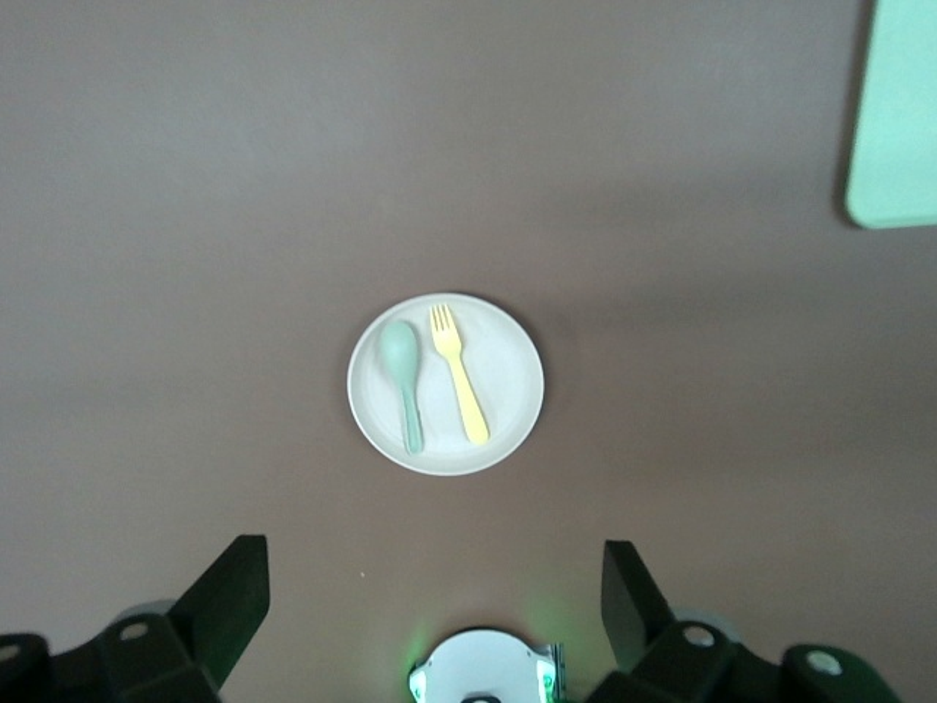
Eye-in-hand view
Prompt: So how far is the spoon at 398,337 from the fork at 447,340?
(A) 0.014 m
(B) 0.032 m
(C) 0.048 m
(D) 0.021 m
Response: C

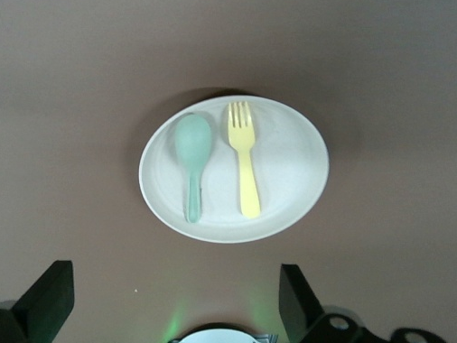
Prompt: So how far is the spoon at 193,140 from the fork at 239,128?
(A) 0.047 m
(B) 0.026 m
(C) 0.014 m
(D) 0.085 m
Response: A

